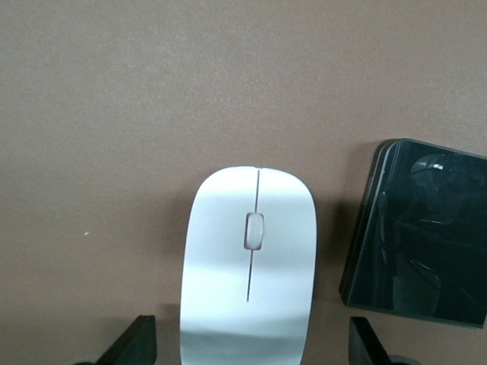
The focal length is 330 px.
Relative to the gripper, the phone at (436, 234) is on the right.
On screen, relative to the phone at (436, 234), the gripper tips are lower.
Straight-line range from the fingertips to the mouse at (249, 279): 1.3 in.
